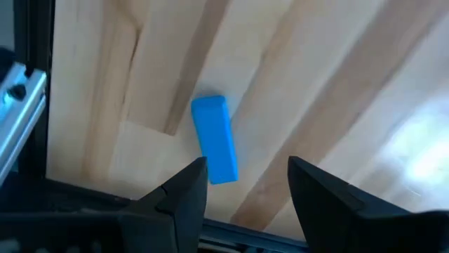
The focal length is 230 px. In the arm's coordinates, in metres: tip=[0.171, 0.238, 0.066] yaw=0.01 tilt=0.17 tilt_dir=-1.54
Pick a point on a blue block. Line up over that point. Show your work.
Blue block: at (209, 107)
Spot straight below the gripper: (243, 102)
Error right in the picture ≈ -0.024 m
Error up in the picture ≈ 0.001 m
Picture right, in the arm's axes = (cos(yaw), sin(yaw)) = (cos(0.01), sin(0.01)) = (1.000, 0.010)
Picture up, in the arm's axes = (-sin(yaw), cos(yaw)) = (-0.010, 1.000)
Move = error right · picture right + error up · picture up = -0.024 · (1.000, 0.010) + 0.001 · (-0.010, 1.000) = (-0.024, 0.001) m
New position = tip + move = (0.171, 0.238) + (-0.024, 0.001) = (0.147, 0.239) m
Length of the move = √((-0.024)² + 0.001²) = 0.024 m
Lined up before the move (within 0.02 m)? 0.024 ≥ 0.02, so no
